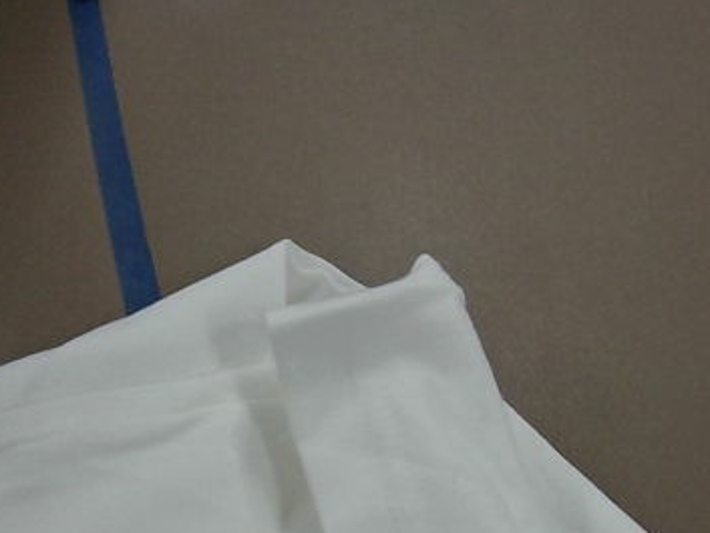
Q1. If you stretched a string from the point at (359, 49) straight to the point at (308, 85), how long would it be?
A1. 2.4 cm

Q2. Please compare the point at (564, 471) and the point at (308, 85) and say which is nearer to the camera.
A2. the point at (564, 471)

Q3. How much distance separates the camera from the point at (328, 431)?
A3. 24.2 cm

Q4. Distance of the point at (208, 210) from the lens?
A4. 28.4 cm

